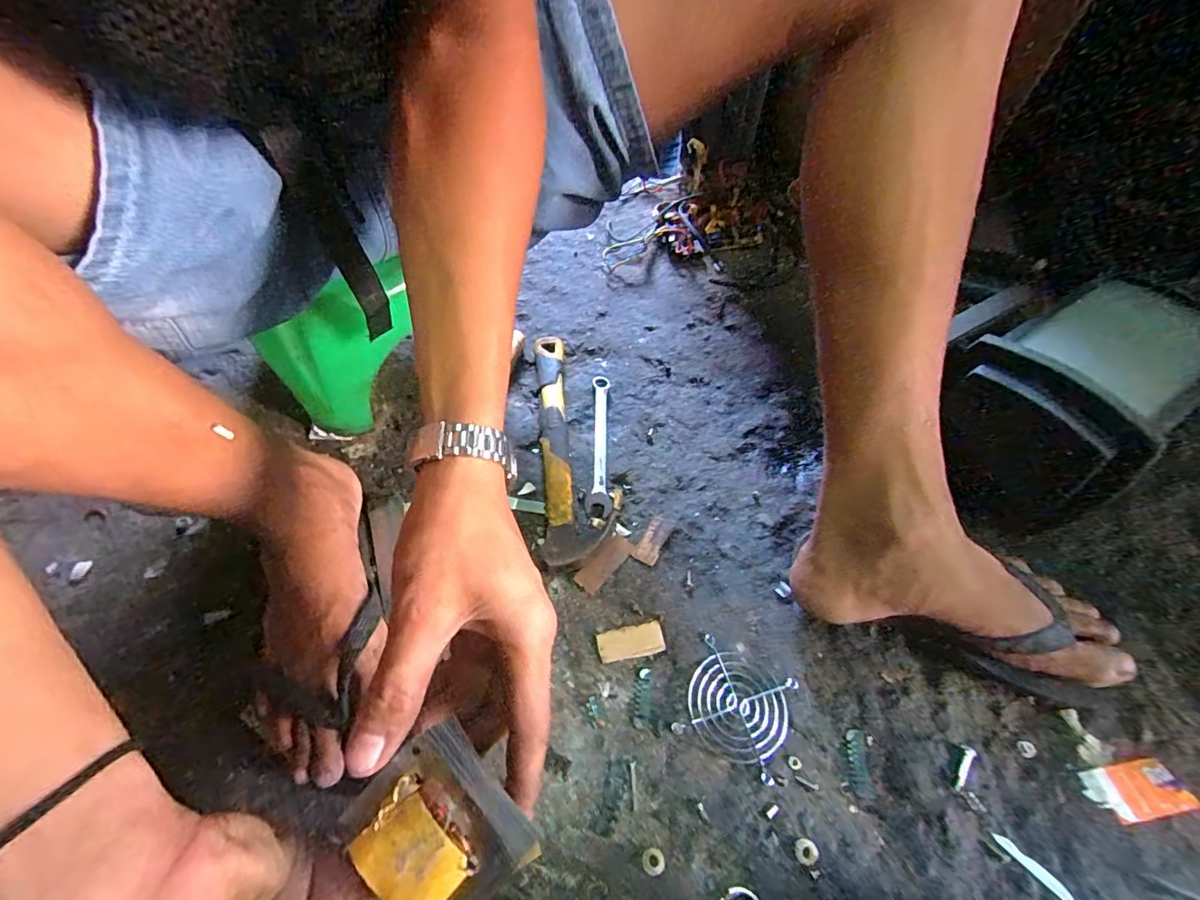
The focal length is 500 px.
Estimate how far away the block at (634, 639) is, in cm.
40.6
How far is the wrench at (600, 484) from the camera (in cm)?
52.2
